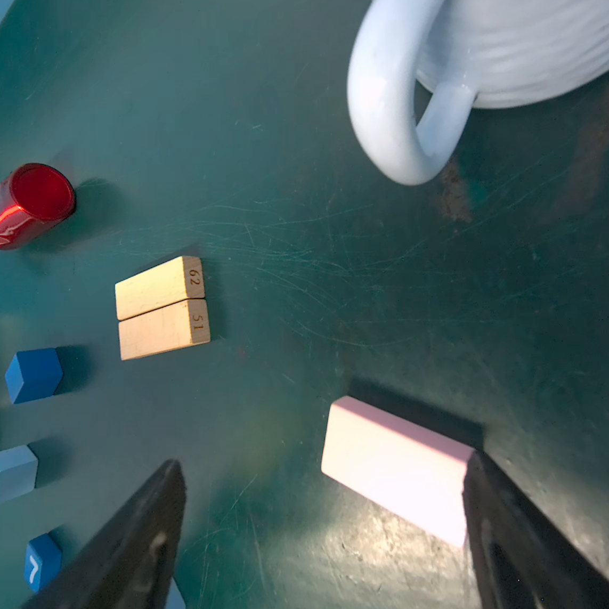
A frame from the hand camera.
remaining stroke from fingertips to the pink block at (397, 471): 0.031 metres
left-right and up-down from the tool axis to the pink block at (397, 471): 0.034 metres right, then 0.041 metres down
